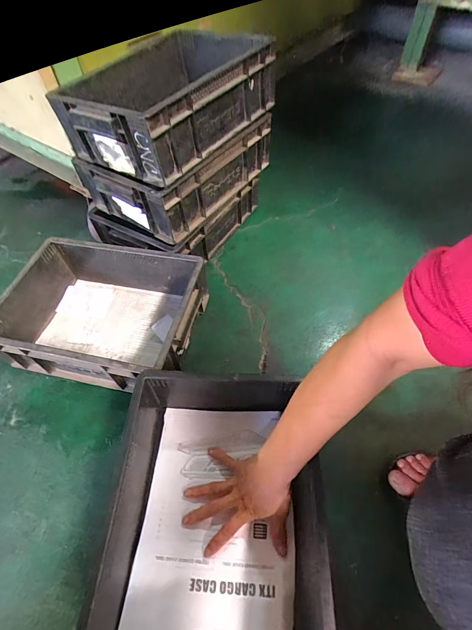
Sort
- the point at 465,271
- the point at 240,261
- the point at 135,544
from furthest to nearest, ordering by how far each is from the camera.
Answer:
the point at 240,261, the point at 135,544, the point at 465,271

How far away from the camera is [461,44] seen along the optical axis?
1261 mm

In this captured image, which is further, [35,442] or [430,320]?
[35,442]

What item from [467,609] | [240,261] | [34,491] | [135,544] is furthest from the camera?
[240,261]

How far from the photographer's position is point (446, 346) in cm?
23.7

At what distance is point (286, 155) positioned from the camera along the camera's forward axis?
810 millimetres

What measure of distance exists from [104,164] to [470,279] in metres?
0.602

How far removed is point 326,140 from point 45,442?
0.892 meters

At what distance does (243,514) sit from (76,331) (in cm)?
45.9

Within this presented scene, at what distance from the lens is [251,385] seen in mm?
475

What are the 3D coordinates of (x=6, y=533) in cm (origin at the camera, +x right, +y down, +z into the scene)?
(-32.9, 31.3, 47.0)

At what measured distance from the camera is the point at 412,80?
4.595ft

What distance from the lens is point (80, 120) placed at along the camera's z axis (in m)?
0.520

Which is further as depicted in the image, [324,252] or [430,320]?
[324,252]

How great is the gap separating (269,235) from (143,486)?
1.943 feet

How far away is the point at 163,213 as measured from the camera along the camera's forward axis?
581 millimetres

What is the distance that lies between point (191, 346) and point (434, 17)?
1923 millimetres

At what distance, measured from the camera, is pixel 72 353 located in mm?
507

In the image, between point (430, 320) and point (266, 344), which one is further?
point (266, 344)

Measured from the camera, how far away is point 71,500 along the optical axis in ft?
1.628

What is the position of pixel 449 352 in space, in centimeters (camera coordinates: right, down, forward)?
(15.5, 2.7, 23.9)

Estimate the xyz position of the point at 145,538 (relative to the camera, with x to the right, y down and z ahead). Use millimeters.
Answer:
(-123, 302, 444)

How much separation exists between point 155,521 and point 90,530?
99mm
